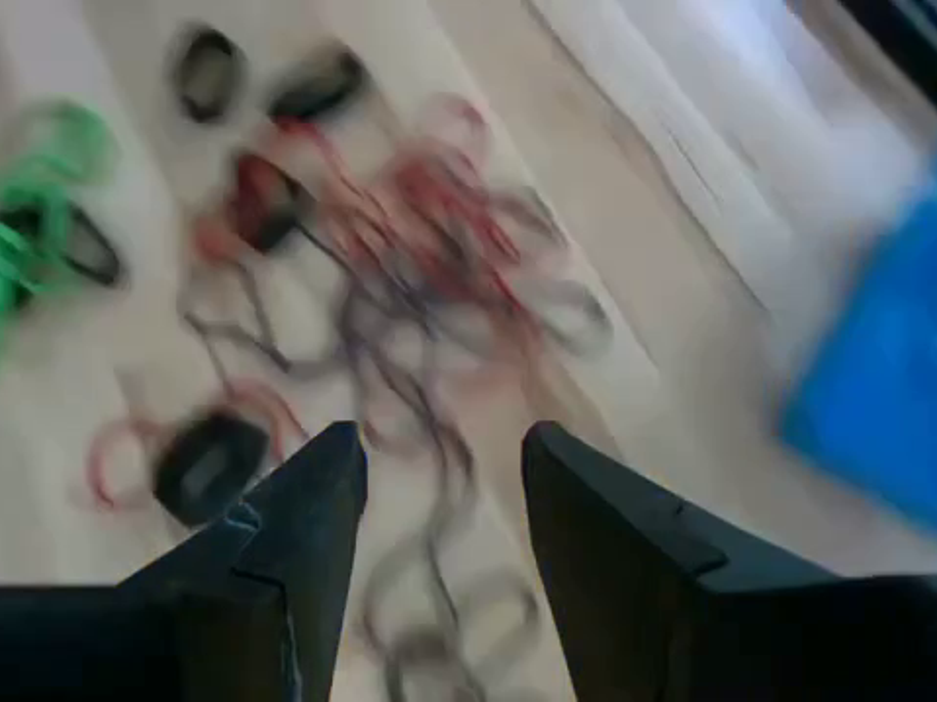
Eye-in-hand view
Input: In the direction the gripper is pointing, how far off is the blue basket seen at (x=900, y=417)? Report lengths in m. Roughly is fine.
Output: Approx. 0.13 m
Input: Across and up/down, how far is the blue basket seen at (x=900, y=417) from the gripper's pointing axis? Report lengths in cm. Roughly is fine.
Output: 20 cm right, then 6 cm down
